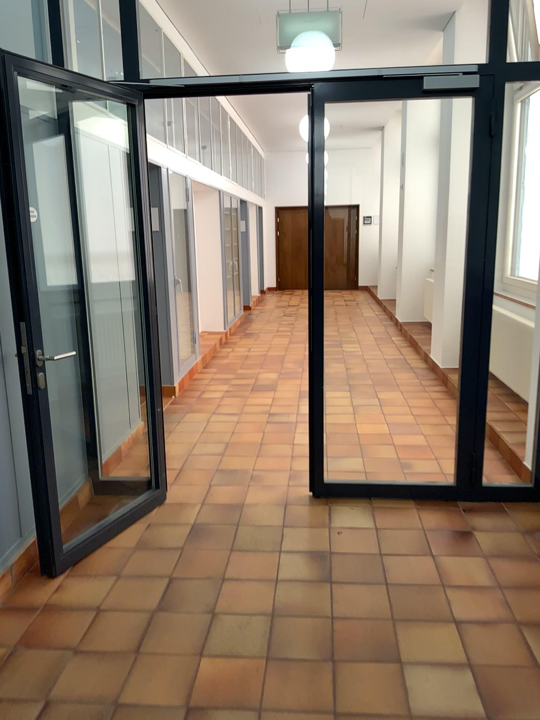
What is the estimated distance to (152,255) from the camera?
11.0ft

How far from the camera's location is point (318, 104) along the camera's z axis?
312 cm

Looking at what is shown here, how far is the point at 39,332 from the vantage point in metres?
2.65

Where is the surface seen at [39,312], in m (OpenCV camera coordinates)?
(-1.20, -0.21, 3.14)

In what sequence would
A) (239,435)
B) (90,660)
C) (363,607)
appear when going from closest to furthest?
1. (90,660)
2. (363,607)
3. (239,435)

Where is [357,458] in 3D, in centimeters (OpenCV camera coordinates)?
(62, 74, 422)

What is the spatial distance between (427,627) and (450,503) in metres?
1.12

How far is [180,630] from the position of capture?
8.01ft

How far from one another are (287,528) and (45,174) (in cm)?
233

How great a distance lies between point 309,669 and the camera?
7.21 ft

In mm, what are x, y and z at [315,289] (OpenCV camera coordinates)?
(255, -344, 3326)

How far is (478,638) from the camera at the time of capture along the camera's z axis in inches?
92.7

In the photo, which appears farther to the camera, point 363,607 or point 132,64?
point 132,64

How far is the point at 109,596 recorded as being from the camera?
8.80ft

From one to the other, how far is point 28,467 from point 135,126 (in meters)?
1.84

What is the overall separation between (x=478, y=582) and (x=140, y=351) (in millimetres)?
2076

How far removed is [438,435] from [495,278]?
1.73 metres

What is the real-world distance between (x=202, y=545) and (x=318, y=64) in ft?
8.53

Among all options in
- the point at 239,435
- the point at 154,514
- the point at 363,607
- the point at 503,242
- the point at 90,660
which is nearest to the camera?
the point at 90,660

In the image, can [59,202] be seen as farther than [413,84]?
Yes

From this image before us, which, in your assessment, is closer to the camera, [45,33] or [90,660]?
[90,660]

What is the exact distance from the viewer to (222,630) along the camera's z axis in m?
2.43

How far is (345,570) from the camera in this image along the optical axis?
2.84 m
